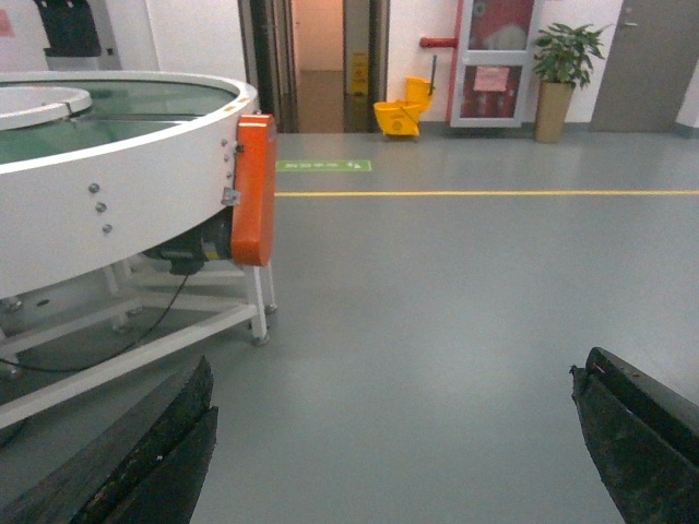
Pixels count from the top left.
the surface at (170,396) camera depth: 8.2 cm
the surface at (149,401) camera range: 7.9 cm
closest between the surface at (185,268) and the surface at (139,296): the surface at (185,268)
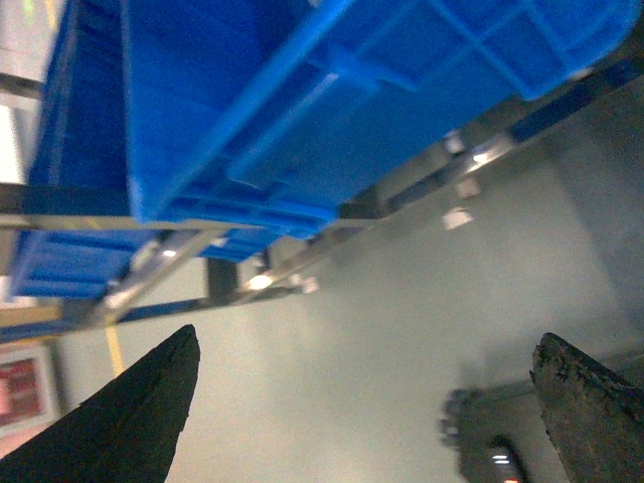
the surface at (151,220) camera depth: 29.9 cm
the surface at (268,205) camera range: 31.1 cm
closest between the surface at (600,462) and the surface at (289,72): the surface at (600,462)
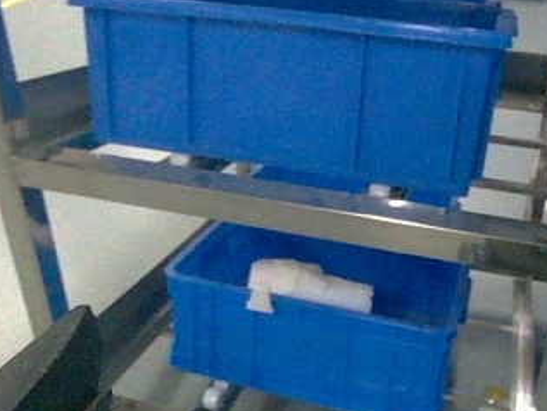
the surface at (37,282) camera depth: 91.4 cm
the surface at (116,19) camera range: 76.2 cm
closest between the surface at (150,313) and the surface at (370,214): the surface at (370,214)
